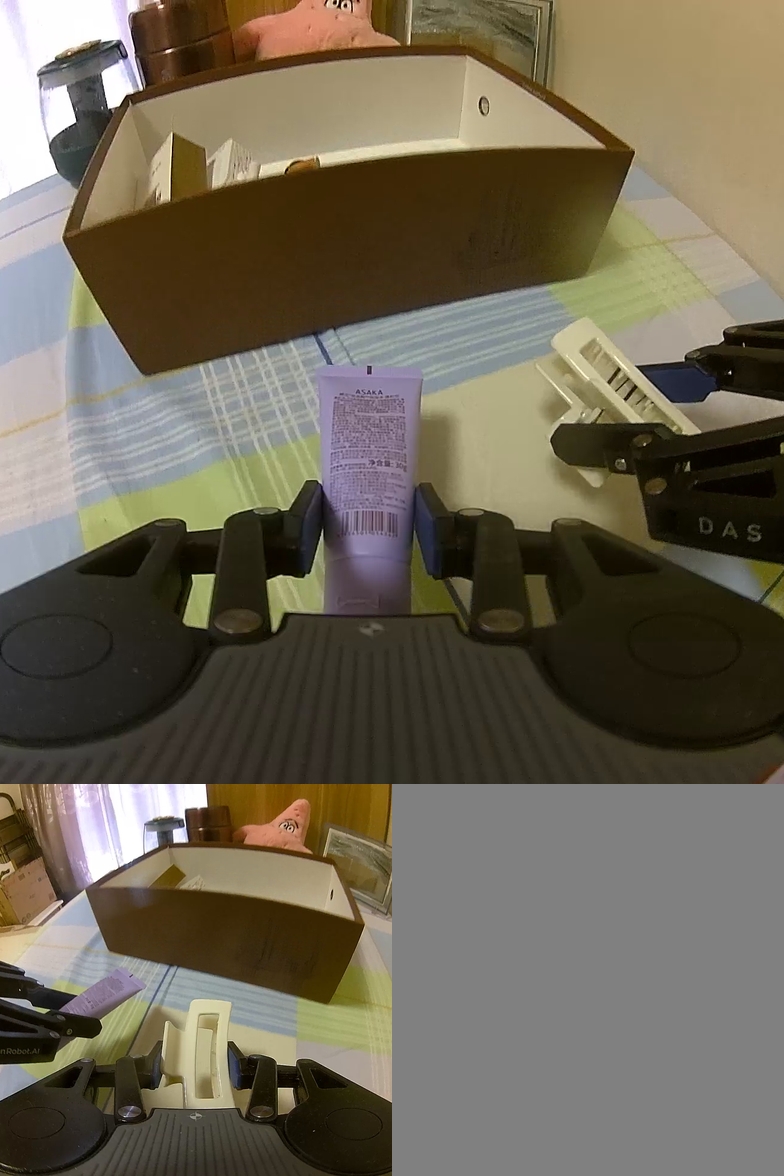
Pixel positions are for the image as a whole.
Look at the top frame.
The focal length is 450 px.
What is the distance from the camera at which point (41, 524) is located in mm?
198

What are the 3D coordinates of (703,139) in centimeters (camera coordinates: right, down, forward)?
(36.2, -28.4, 36.1)

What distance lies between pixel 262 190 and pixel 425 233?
0.320 feet

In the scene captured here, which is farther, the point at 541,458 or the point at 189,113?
the point at 189,113

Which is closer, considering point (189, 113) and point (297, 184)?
point (297, 184)

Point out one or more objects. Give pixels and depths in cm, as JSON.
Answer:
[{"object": "checked cloth", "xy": [22, 422], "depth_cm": 23.2}, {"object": "lilac tube", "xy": [369, 447], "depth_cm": 15.8}, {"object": "brown box", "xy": [323, 271], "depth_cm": 24.6}]

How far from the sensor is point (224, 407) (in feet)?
0.836

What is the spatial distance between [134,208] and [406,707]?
1.198ft

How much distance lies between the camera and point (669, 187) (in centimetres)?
44.0

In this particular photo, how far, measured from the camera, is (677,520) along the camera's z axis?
0.109 metres

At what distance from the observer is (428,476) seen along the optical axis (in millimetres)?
238

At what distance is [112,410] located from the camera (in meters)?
0.245

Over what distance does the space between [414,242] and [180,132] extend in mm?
279

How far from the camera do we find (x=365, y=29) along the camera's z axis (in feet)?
1.285

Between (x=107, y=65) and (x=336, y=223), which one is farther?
(x=107, y=65)

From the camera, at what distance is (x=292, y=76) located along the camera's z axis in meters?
0.335

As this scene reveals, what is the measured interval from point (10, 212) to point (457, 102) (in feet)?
1.818

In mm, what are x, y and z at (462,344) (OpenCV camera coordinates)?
(46, -31, 289)
